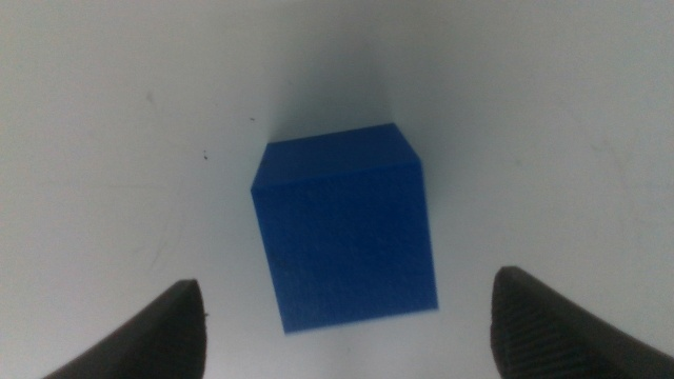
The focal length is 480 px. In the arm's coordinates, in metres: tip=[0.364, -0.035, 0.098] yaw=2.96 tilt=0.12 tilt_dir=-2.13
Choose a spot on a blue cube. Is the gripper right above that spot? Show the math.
Blue cube: at (338, 188)
Going straight down, the gripper lands at: (352, 279)
Gap right in the image ≈ -0.002 m
Gap up in the image ≈ 0.027 m
Image right, in the arm's axes = (cos(yaw), sin(yaw)) = (cos(2.96), sin(2.96)) = (-0.984, 0.181)
Image up, in the arm's axes = (-sin(yaw), cos(yaw)) = (-0.181, -0.984)
Move = gap right × image right + gap up × image up = -0.002 × (-0.984, 0.181) + 0.027 × (-0.181, -0.984) = (-0.003, -0.027) m
Target = tip + move = (0.364, -0.035) + (-0.003, -0.027) = (0.361, -0.062) m
Length of the move = √((-0.003)² + (-0.027)²) = 0.027 m
Lined up (within 0.02 m)? 0.027 ≥ 0.02, so no
